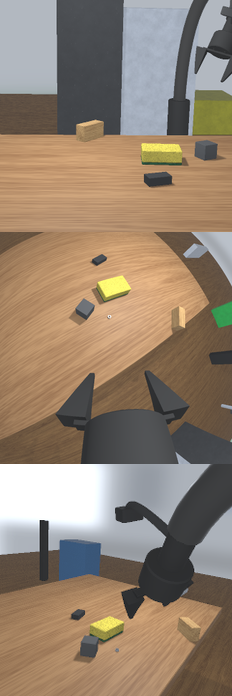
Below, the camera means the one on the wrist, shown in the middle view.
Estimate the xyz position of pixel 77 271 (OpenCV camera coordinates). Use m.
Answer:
(-0.140, -0.285, 0.365)

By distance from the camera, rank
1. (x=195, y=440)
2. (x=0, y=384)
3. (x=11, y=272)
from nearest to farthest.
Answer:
(x=0, y=384), (x=11, y=272), (x=195, y=440)

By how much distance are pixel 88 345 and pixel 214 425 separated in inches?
102.33

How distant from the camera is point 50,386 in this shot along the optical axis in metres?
0.31

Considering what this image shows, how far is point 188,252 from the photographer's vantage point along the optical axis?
56.38 inches

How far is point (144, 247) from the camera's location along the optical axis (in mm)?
468

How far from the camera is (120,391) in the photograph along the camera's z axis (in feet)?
3.26

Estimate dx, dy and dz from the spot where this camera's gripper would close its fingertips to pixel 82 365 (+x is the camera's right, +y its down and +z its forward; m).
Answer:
(-0.103, 0.015, 0.165)

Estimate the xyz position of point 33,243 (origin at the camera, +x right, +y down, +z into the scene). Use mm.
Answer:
(-400, -511, 322)

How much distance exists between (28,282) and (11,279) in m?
0.10

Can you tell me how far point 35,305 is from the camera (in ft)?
1.04

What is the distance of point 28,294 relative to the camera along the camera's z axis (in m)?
0.31

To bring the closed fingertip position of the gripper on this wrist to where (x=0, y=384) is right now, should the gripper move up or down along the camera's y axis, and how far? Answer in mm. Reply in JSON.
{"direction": "down", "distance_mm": 84}

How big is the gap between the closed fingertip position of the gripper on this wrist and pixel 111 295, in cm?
26.8

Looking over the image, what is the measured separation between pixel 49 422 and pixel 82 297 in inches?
41.36

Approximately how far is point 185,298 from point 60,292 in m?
0.54

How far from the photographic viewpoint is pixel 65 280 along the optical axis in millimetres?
350

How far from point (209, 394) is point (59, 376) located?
1.94 meters

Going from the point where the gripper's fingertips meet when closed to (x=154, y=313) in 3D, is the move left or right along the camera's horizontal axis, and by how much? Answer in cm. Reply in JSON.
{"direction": "right", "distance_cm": 13.8}

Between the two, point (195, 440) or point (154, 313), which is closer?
point (154, 313)

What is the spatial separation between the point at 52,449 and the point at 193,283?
1.76 m

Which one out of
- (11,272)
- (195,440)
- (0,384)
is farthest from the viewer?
(195,440)

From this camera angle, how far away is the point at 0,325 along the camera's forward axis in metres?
0.28

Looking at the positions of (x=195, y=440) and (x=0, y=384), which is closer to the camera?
(x=0, y=384)

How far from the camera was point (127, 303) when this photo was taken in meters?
0.40

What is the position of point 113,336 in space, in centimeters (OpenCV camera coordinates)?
(-0.8, -3.7, 37.2)
